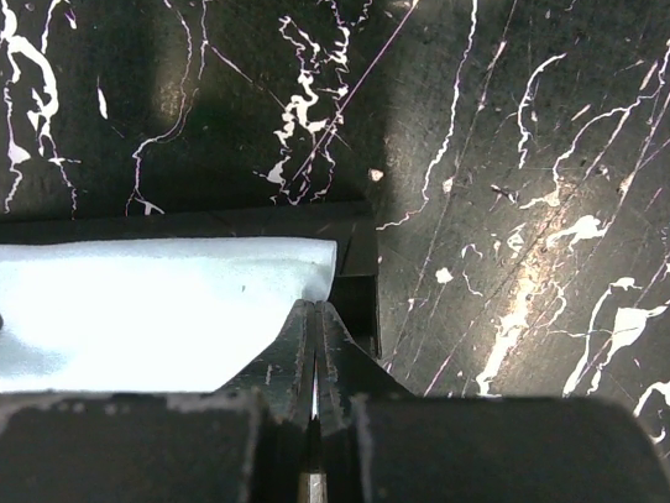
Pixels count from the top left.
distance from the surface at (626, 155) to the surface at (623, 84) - 1.0 inches.
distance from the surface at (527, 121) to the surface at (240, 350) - 5.0 inches.
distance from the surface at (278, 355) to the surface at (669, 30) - 6.6 inches.
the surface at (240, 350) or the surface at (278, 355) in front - The surface at (278, 355).
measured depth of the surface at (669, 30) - 6.5 inches.
